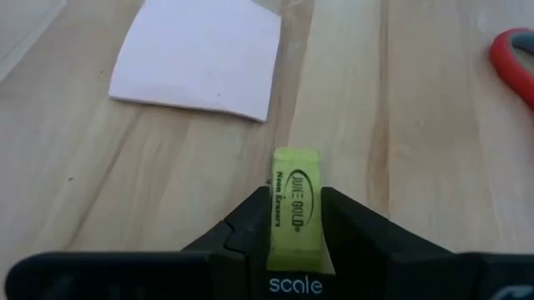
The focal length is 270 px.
Aiming the tool tip at the red-handled scissors without moving forward requires 135mm to the right and 62mm up.
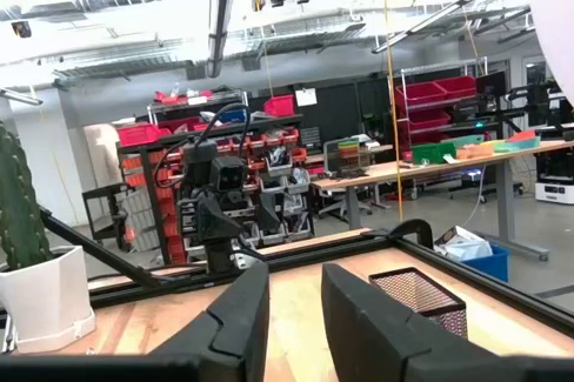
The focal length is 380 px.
Aiming the tool tip at the organizer seen at (408,286) without moving forward requires 151mm to the right and 159mm down.
